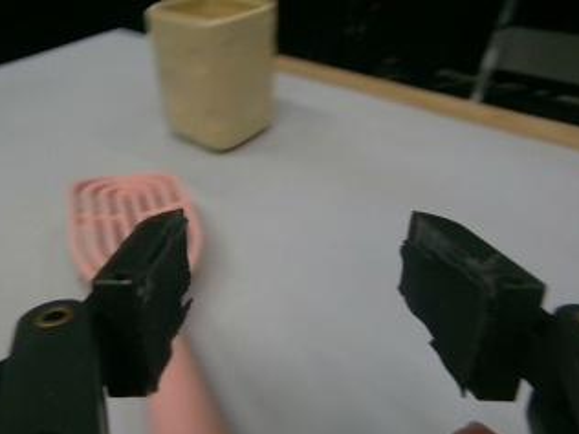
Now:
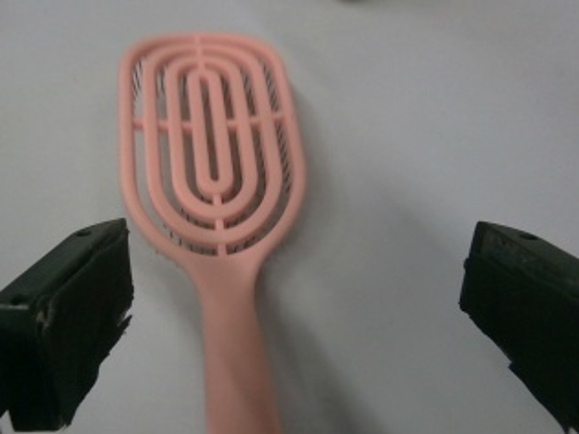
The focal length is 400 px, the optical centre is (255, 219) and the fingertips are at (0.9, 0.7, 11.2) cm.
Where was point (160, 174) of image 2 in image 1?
[99, 247]
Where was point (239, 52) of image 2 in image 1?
[149, 179]
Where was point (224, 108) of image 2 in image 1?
[141, 207]
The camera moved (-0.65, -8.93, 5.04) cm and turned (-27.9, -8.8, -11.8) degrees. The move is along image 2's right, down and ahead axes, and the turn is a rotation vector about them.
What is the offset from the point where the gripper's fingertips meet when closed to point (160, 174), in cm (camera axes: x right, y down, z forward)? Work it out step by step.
Match in image 1: (99, 247)
Lens distortion: small
Without the rotation = (99, 247) rotated by (27.9, 8.8, 11.8) degrees = (173, 17)
Shift in y = 17 - 174 = -157 px
Pixels from centre = 17 - 219 = -202 px
Depth = (focal length × move down - pixels from centre × move ahead) / shift = (400 × (-8.93) - (-202) × 5.04) / (-157) = (-3572 - (-1018.08)) / (-157) = -2553.92 / (-157) = 16.3 cm
Right of the camera = (x - centre x) × depth / focal length = (160 - 255) × 16.3 / 400 = -3.9 cm
Down from the camera = (y - centre y) × depth / focal length = (174 - 219) × 16.3 / 400 = -1.8 cm
From the fingertips = (right, down, depth) - fingertips = (-3.9, -1.8, 16.3) - (0.9, 0.7, 11.2) = (-4.8, -2.5, 5.1) cm
Would the fingertips close on that exact spot? no
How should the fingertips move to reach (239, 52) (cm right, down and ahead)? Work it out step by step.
Match in image 1: (149, 179)
Lens distortion: small
Without the rotation = (149, 179) rotated by (27.9, 8.8, 11.8) degrees = (234, -61)
Shift in y = -61 - 52 = -113 px
Pixels from centre = -61 - 219 = -280 px
Depth = (focal length × move down - pixels from centre × move ahead) / shift = (400 × (-8.93) - (-280) × 5.04) / (-113) = (-3572 - (-1411.2)) / (-113) = -2160.8 / (-113) = 19.1 cm
Right of the camera = (x - centre x) × depth / focal length = (239 - 255) × 19.1 / 400 = -0.8 cm
Down from the camera = (y - centre y) × depth / focal length = (52 - 219) × 19.1 / 400 = -8.0 cm
From the fingertips = (right, down, depth) - fingertips = (-0.8, -8.0, 19.1) - (0.9, 0.7, 11.2) = (-1.7, -8.7, 7.9) cm
Would the fingertips close on that exact spot? no
